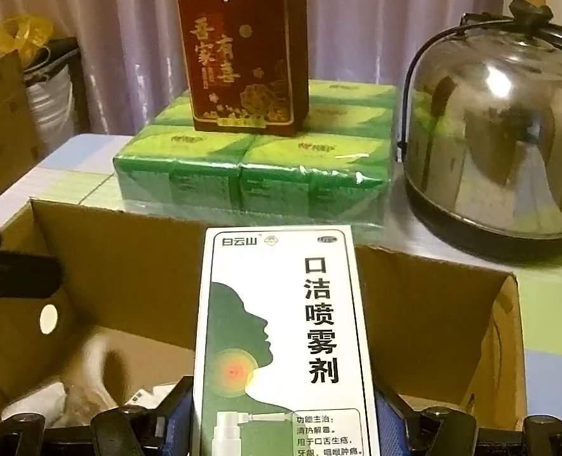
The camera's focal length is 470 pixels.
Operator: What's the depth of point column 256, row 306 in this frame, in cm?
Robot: ~14.0 cm
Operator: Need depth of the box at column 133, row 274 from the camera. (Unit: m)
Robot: ~0.329 m
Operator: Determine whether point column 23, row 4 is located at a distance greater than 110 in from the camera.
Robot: no
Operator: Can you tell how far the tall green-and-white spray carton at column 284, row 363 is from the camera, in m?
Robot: ~0.127 m
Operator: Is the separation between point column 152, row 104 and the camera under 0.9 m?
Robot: no
